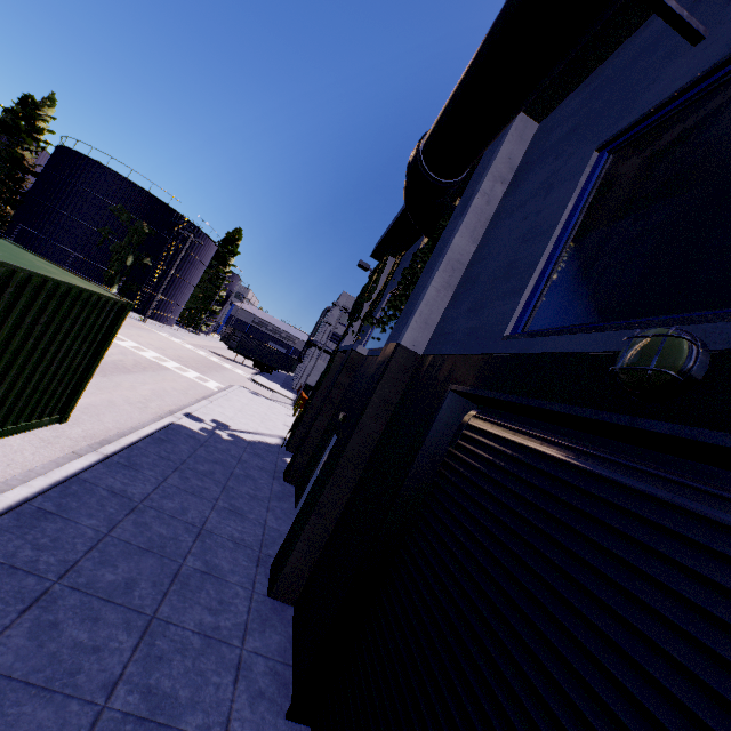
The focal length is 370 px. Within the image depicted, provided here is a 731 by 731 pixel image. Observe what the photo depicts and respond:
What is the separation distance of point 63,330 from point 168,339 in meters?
32.6

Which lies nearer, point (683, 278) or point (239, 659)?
point (683, 278)

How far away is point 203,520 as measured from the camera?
754 cm

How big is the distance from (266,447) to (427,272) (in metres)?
10.9

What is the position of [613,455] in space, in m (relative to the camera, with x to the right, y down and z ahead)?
(1.77, 0.64, 2.60)

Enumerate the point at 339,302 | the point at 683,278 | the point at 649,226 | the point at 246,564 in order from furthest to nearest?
the point at 339,302 > the point at 246,564 > the point at 649,226 > the point at 683,278

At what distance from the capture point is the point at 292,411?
92.3ft

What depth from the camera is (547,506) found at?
282 cm

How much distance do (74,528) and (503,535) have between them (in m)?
6.20

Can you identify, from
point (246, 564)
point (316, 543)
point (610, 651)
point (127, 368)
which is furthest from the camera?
point (127, 368)

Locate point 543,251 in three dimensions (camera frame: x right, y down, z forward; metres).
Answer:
(2.10, -1.35, 4.33)

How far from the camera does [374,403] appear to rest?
21.4ft

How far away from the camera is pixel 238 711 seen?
4.15 m

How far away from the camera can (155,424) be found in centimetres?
1128

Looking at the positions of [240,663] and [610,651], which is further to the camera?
[240,663]

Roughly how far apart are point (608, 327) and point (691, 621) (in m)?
1.86

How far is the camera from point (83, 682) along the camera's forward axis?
3658 millimetres

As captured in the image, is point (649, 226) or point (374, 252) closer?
point (649, 226)

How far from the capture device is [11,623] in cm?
385

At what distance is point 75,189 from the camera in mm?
36625

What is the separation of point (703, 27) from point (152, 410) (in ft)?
50.7

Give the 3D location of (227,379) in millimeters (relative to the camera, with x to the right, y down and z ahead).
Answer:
(-10956, 1136, 29094)

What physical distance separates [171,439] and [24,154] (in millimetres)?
46358
